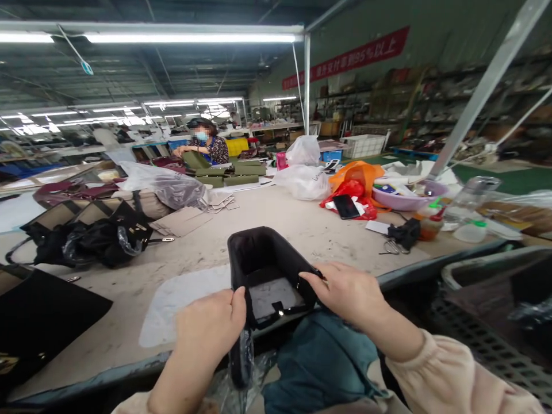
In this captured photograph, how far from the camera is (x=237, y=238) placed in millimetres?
411

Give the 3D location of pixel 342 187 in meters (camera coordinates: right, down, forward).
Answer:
(0.317, -0.120, 0.866)

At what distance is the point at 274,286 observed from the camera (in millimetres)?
495

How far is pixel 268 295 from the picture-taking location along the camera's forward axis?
1.527ft

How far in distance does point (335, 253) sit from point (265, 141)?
618.9cm

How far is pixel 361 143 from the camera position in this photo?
3.988 meters

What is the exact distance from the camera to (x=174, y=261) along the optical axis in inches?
23.33

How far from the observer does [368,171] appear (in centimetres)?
82.8

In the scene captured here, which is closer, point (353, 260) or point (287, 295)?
point (287, 295)

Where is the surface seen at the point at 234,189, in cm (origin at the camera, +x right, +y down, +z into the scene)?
(-28.7, -15.8, 121.1)

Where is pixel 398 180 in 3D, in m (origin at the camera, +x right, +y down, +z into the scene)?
(0.501, -0.141, 0.757)

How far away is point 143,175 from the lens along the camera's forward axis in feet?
2.499

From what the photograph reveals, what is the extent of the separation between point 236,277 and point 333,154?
2.431 metres

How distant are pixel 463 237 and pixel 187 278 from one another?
0.939 metres

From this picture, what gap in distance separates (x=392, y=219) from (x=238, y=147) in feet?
16.238

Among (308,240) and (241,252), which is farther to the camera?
(308,240)

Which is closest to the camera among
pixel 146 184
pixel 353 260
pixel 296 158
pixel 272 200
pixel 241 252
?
pixel 241 252

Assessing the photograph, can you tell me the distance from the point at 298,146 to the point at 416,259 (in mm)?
1189

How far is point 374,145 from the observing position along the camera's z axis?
4.071 metres

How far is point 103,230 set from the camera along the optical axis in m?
0.524

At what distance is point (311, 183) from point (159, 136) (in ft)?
16.243

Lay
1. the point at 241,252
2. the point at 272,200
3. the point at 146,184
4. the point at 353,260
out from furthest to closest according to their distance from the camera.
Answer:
the point at 272,200 → the point at 146,184 → the point at 353,260 → the point at 241,252

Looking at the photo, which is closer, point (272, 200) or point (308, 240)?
point (308, 240)
